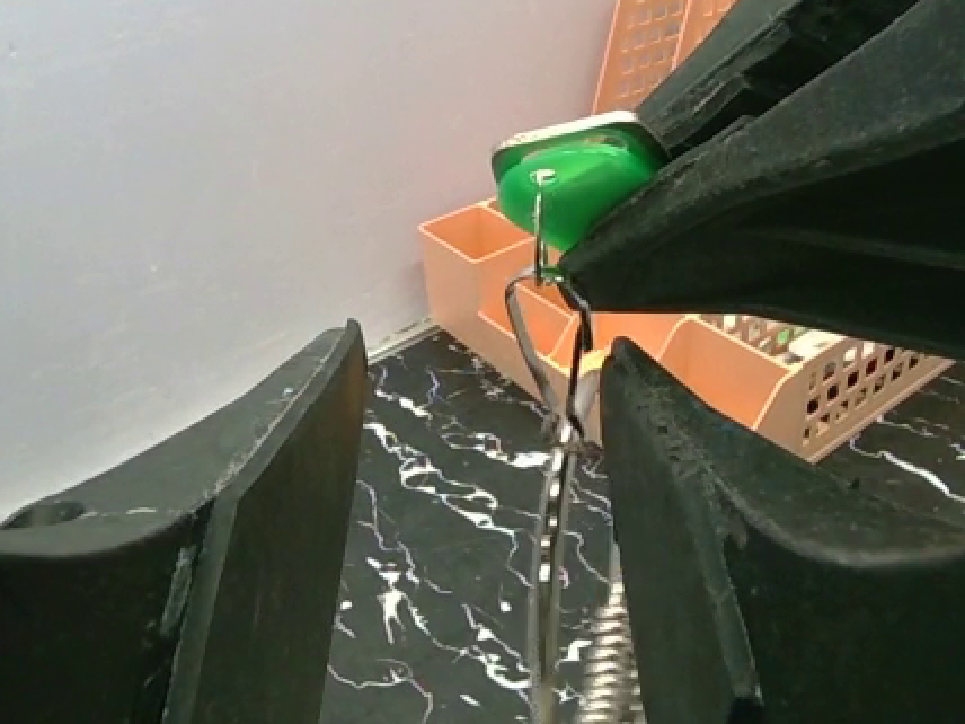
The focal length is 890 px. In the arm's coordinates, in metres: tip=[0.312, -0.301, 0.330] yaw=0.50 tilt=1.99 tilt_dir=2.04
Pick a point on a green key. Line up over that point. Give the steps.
Green key: pixel (578, 168)
Where the gripper would land: below the image
Offset right in the image ≈ 0.017 m
Offset up in the image ≈ -0.014 m, ignoring height (the point only appears above the landing spot because of the viewpoint)
Image right, in the arm's axes = (cos(yaw), sin(yaw)) = (cos(0.50), sin(0.50)) = (0.878, 0.479)
Image up, in the arm's axes = (-sin(yaw), cos(yaw)) = (-0.479, 0.878)
Move = offset right · image right + offset up · image up = 0.017 · (0.878, 0.479) + (-0.014) · (-0.479, 0.878) = (0.022, -0.004) m
Goal = tip + move = (0.312, -0.301) + (0.022, -0.004) = (0.334, -0.305) m
Length of the move = √(0.022² + (-0.004)²) = 0.022 m
Lined up before moving (within 0.02 m)? 0.022 ≥ 0.02, so no
